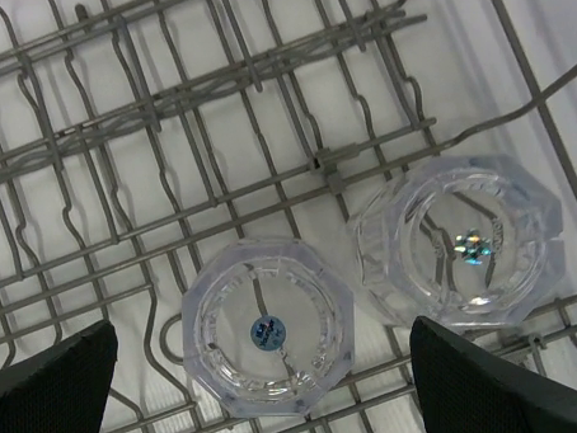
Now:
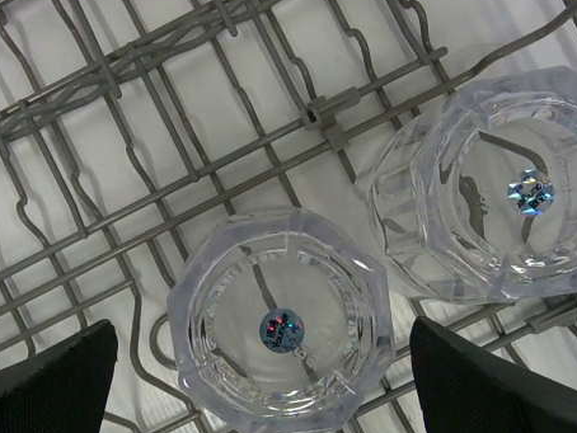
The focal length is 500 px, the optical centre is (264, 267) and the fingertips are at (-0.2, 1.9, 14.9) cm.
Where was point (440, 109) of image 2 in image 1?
[414, 173]
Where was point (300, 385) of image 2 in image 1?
[279, 377]
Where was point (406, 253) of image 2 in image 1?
[378, 284]
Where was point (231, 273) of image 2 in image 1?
[234, 284]
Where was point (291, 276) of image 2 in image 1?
[281, 291]
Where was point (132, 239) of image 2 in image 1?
[155, 249]
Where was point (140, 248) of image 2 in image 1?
[161, 257]
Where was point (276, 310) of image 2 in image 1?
[266, 317]
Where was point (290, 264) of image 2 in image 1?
[280, 282]
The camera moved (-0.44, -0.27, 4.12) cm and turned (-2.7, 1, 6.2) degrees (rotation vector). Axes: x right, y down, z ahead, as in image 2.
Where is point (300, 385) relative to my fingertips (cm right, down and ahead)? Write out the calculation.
Match in image 1: (279, 377)
Lens distortion: small
Without the rotation = (279, 377) rotated by (2.7, -1, -6.2) degrees = (281, 351)
Shift in y = 351 - 385 = -34 px
Pixels from centre = 351 - 267 = 84 px
Depth = (focal length · move down - pixels from centre · move ahead) / shift = (500 · (-0.27) - 84 · 4.12) / (-34) = (-135 - 346.08) / (-34) = -481.08 / (-34) = 14.1 cm
Right of the camera = (x - centre x) · depth / focal length = (300 - 264) · 14.1 / 500 = 1.0 cm
Down from the camera = (y - centre y) · depth / focal length = (385 - 267) · 14.1 / 500 = 3.3 cm
Offset = (right, down, depth) - fingertips = (1.0, 3.3, 14.1) - (-0.2, 1.9, 14.9) = (1.2, 1.4, -0.8) cm
If I closed now, would that point be between the fingertips? yes
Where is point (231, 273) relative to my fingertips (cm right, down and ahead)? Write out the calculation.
Match in image 1: (234, 284)
Lens distortion: small
Without the rotation = (234, 284) rotated by (2.7, -1, -6.2) degrees = (226, 264)
Shift in y = 264 - 273 = -9 px, too small to triangulate
Depth ≈ 14.0 cm
Right of the camera = (x - centre x) · depth / focal length = (231 - 264) · 14.0 / 500 = -0.9 cm
Down from the camera = (y - centre y) · depth / focal length = (273 - 267) · 14.0 / 500 = 0.2 cm
Offset = (right, down, depth) - fingertips = (-0.9, 0.2, 14.0) - (-0.2, 1.9, 14.9) = (-0.7, -1.7, -0.9) cm
If I closed now, would that point be between the fingertips? maybe
